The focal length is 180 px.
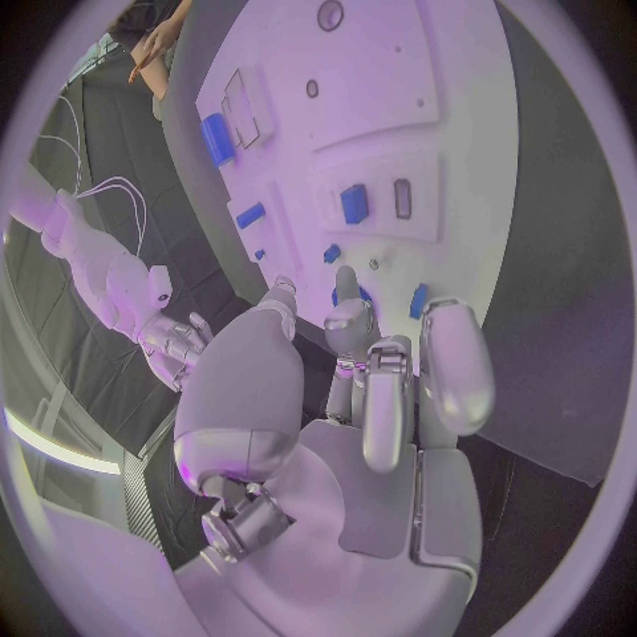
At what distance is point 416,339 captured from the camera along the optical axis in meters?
0.19

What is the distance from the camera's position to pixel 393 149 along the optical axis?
10.0 cm

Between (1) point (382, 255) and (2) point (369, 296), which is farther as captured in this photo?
(2) point (369, 296)

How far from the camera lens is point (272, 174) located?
0.616 feet

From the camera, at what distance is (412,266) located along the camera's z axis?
14.8 cm

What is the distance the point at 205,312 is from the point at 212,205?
89.8 cm

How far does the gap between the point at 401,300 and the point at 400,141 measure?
12.2 cm

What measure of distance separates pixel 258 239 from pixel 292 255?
79 millimetres

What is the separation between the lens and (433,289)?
14.5 centimetres

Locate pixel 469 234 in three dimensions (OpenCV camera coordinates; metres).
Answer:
(0.105, -0.049, 0.098)

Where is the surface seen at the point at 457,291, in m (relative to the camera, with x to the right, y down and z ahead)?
(0.115, -0.020, 0.128)

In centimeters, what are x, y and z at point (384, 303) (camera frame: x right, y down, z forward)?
(7.1, -1.5, 19.8)

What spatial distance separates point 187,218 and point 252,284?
758 mm

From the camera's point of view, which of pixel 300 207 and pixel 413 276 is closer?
pixel 413 276

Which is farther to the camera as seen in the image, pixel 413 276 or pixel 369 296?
pixel 369 296

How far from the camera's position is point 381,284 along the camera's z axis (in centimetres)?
18.6

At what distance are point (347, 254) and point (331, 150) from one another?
0.291 ft

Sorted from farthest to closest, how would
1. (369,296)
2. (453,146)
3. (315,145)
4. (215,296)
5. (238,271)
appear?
1. (215,296)
2. (238,271)
3. (369,296)
4. (315,145)
5. (453,146)

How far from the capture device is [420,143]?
0.282 feet

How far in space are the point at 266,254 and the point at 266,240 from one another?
2.7cm

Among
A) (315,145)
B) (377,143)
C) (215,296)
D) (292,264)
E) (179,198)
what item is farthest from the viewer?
(215,296)

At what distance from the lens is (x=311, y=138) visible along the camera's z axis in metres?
0.13

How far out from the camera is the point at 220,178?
0.27 metres
